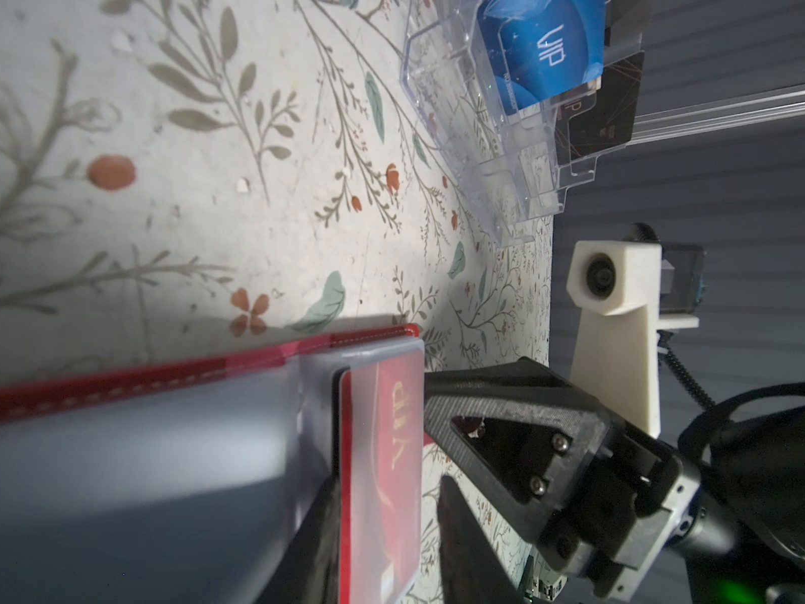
(1) Sideways adjustment for the blue card at [539, 51]?
Solution: right 8.0 cm
(2) How far do you have to raise or lower the gripper, in its own frame, to point straight at the blue card at [539, 51]?
Solution: up 11.8 cm
(3) How far is the blue card at [539, 51] in front of your fingers, counting only the direction they point?
Solution: roughly 15.3 cm
